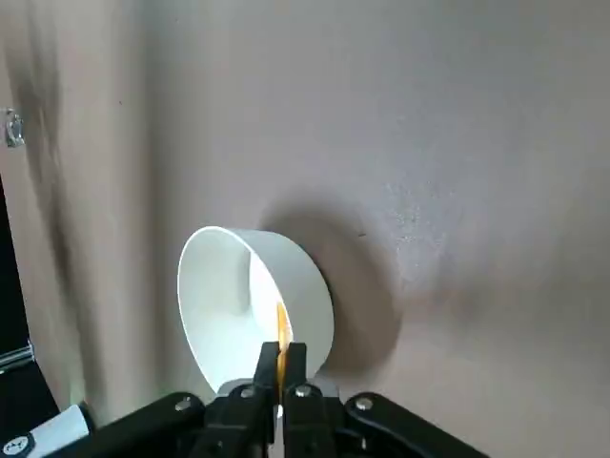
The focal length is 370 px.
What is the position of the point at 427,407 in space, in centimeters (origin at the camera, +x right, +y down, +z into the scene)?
(6.2, 9.0, 18.6)

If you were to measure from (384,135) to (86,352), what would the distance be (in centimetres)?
72.8

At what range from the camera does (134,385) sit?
0.511m

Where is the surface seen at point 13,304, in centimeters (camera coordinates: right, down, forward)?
(-94.3, 23.9, 118.1)

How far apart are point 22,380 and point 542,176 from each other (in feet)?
5.136

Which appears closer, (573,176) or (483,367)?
(573,176)

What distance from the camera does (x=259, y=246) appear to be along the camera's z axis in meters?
0.195

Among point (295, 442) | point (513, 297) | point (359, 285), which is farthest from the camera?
point (359, 285)

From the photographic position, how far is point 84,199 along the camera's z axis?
526 millimetres

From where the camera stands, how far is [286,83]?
214mm

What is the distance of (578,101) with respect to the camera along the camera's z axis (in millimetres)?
123

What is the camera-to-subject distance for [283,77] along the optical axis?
21.5 cm

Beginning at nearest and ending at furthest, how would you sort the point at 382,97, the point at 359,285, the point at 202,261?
the point at 382,97
the point at 359,285
the point at 202,261

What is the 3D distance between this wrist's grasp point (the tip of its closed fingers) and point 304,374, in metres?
0.035

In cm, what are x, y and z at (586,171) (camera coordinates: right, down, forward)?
(9.6, -2.0, 12.5)

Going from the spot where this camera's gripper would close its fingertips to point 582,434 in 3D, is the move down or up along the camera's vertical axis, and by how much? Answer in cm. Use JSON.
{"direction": "down", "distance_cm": 2.3}

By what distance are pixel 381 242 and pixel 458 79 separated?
0.081 metres

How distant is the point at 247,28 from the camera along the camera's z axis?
0.228m

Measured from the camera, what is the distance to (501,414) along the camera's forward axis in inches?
6.30

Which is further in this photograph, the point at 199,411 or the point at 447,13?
the point at 447,13

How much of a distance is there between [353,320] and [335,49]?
0.478 feet

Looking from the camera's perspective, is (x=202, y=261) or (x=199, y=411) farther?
(x=202, y=261)

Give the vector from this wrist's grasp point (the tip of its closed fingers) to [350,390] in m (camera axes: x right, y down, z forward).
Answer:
(0.035, 0.042, 0.066)

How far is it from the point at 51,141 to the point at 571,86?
69.5cm

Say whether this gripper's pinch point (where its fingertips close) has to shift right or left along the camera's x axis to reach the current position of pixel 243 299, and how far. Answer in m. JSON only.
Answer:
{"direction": "left", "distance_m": 0.038}

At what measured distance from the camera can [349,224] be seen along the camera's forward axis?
0.200 metres

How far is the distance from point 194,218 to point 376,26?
21.1 centimetres
